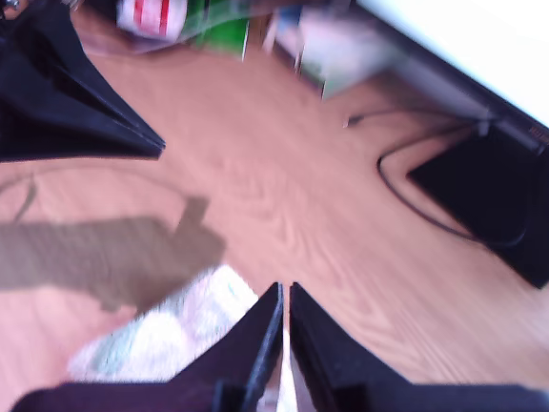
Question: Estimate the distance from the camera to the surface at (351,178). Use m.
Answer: 0.497m.

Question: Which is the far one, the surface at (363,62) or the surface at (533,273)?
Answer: The surface at (363,62).

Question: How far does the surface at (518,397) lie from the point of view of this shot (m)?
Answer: 0.054m.

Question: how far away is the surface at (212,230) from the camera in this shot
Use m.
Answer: 0.433m.

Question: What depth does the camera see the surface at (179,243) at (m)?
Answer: 0.419m.

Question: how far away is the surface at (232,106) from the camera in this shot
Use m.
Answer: 0.556m.

